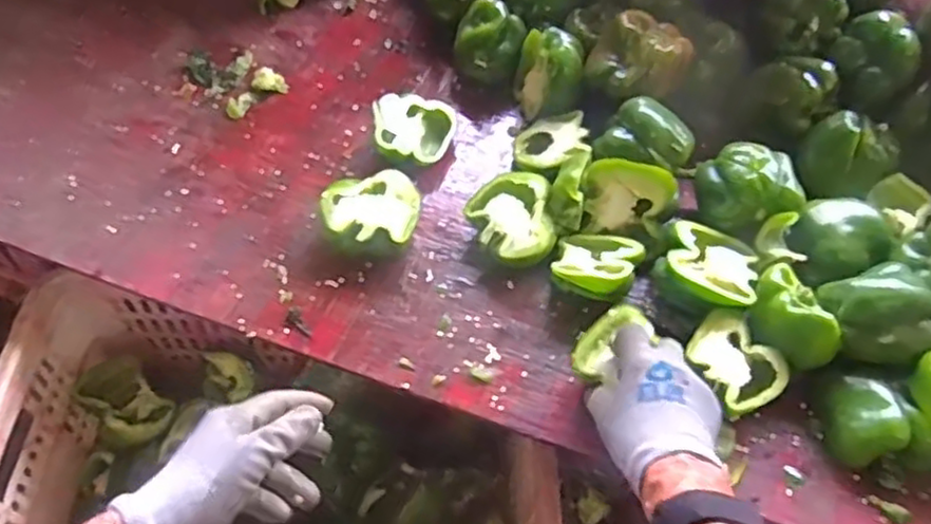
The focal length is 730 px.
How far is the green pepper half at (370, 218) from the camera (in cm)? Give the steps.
Edge pixels: (319, 209), (420, 209)
Actual span ≈ 9.3 cm
Span in the image = 420 − 319 = 101 px
Depth = focal length × actual span / span in the image = 730 × 9.3 / 101 = 67.2 cm
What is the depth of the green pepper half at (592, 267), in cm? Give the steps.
Edge pixels: (550, 263), (640, 263)
Actual span ≈ 8.0 cm
Span in the image = 640 − 550 = 90 px
Depth = focal length × actual span / span in the image = 730 × 8.0 / 90 = 64.9 cm
